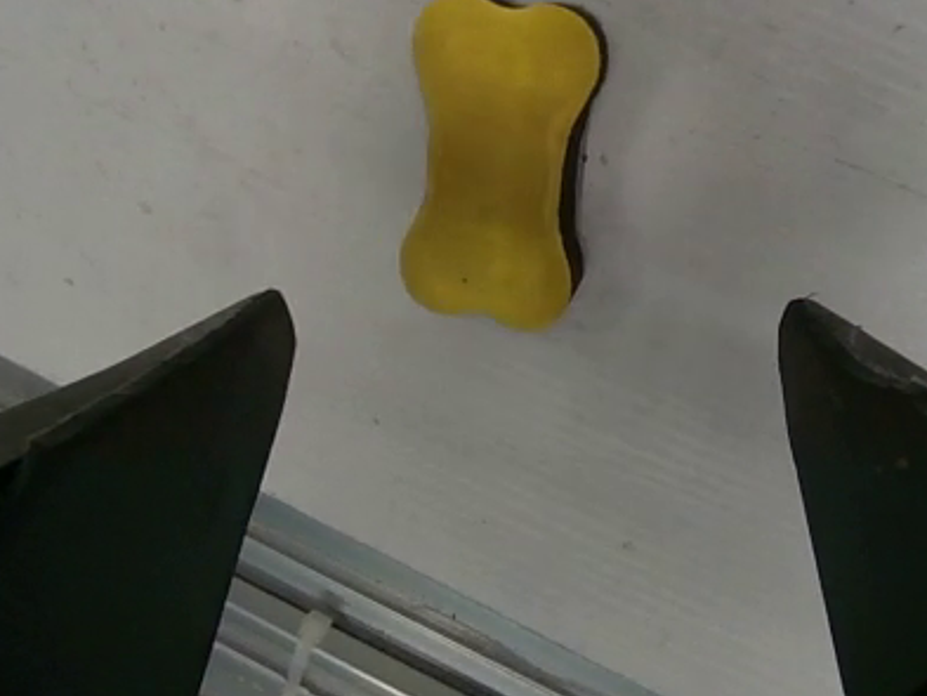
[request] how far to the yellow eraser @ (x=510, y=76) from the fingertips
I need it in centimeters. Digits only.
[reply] 6.1
